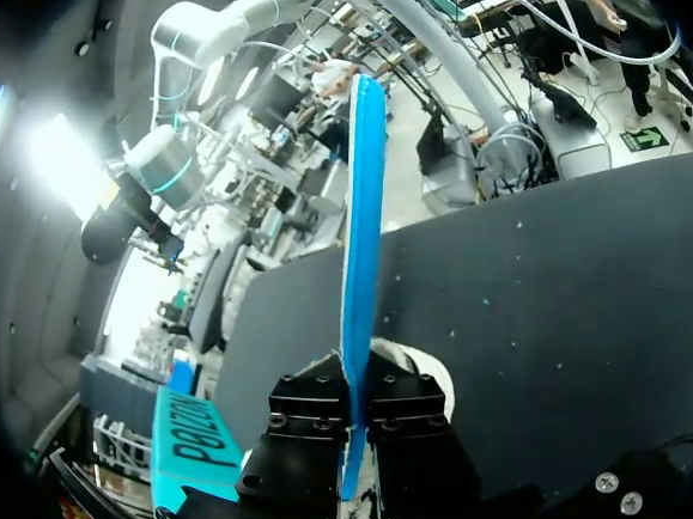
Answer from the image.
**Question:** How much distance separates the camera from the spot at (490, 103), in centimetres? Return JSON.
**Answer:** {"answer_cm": 64.4}

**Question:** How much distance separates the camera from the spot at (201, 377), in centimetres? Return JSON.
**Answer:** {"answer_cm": 105.1}

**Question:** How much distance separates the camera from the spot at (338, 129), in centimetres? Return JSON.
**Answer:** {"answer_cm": 190.7}

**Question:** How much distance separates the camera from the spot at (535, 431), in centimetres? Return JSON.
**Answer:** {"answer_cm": 9.1}

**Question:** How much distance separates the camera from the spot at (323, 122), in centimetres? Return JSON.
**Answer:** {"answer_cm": 196.8}

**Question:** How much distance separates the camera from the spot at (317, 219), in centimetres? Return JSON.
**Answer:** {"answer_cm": 230.1}

